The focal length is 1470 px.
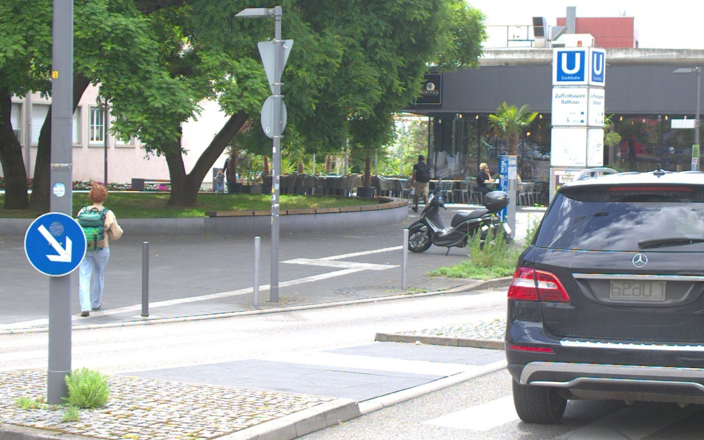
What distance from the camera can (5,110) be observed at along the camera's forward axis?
108 ft

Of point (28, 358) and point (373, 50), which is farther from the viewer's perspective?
point (373, 50)

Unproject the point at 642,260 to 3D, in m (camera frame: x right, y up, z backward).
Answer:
(1.72, -0.24, -8.73)

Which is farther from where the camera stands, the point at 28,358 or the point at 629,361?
the point at 28,358

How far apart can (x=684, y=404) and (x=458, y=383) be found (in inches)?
151

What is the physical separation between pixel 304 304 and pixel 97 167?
4057 cm

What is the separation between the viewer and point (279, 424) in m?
9.27

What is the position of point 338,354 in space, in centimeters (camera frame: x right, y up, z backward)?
(-13, -132, -1457)

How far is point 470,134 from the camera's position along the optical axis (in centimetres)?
5506

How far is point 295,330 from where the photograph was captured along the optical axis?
1726 centimetres

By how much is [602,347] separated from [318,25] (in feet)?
67.7

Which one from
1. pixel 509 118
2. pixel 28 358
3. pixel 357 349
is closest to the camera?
pixel 28 358

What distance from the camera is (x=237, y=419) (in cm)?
947

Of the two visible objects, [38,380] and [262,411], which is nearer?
[262,411]

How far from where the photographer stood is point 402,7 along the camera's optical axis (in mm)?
30396

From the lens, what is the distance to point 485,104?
46.5m

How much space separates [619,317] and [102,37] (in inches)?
713

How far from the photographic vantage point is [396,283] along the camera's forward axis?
2328 centimetres

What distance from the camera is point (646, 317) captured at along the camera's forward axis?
8701mm

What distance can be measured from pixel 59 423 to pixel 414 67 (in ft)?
75.2

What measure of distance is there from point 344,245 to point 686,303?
21279 millimetres

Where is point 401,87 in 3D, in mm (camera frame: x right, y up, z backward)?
(1049, 2790, -31264)

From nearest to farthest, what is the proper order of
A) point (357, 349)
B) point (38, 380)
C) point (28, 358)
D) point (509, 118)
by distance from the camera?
point (38, 380)
point (28, 358)
point (357, 349)
point (509, 118)
